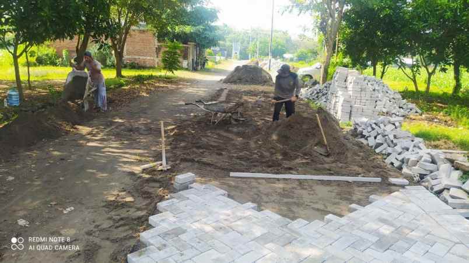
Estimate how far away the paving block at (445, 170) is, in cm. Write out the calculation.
Edge pixels: (438, 169), (453, 169)
Actual size ≈ 24.2 cm
Size in the image = 453 − 438 = 15 px
Focal length ≈ 320 px
Distance from the camera = focal length × actual size ÷ size in the image = 320 × 24.2 ÷ 15 = 516.3 cm
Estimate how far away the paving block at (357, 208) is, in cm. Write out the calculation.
Edge pixels: (349, 210), (363, 206)
Actual size ≈ 19.3 cm
Size in the image = √((363 − 349)² + (210 − 206)²) = 15 px
Distance from the camera = focal length × actual size ÷ size in the image = 320 × 19.3 ÷ 15 = 411.7 cm
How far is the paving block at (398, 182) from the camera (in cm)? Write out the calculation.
Edge pixels: (388, 181), (409, 182)
Actual size ≈ 34.4 cm
Size in the image = √((409 − 388)² + (182 − 181)²) = 21 px
Distance from the camera = focal length × actual size ÷ size in the image = 320 × 34.4 ÷ 21 = 524.2 cm
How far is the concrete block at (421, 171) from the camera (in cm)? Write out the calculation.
Edge pixels: (411, 169), (430, 172)
Actual size ≈ 33.4 cm
Size in the image = √((430 − 411)² + (172 − 169)²) = 19 px
Distance from the camera = focal length × actual size ÷ size in the image = 320 × 33.4 ÷ 19 = 562.5 cm
